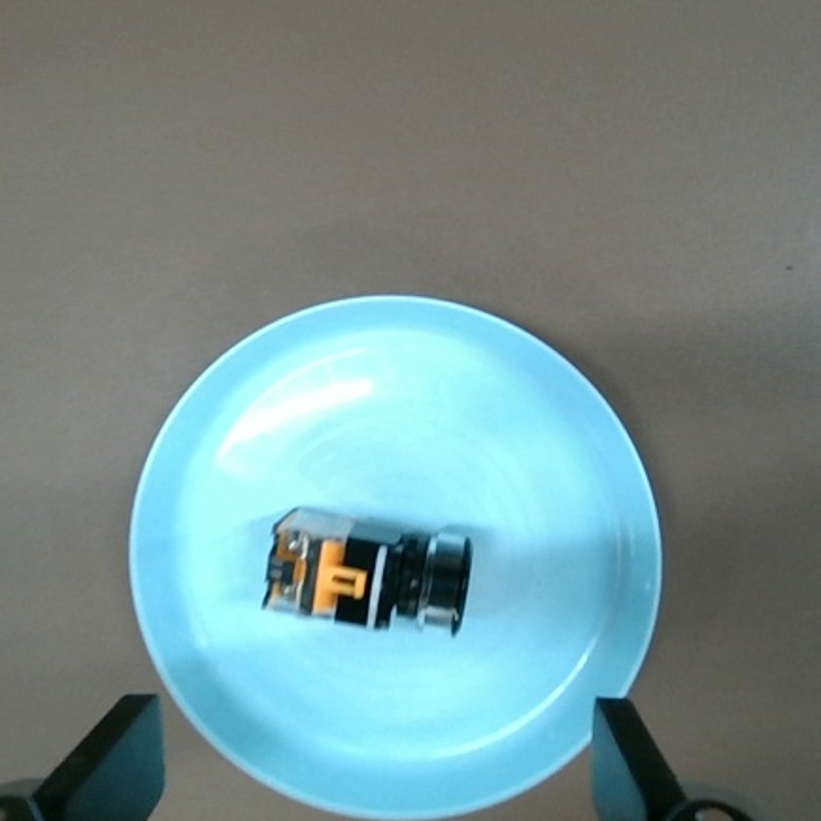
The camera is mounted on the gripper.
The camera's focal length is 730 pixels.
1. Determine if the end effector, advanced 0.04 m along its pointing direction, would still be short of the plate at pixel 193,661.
yes
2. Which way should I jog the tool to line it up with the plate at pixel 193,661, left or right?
left
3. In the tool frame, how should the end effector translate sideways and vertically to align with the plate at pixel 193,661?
0.075 m left and 0.021 m down
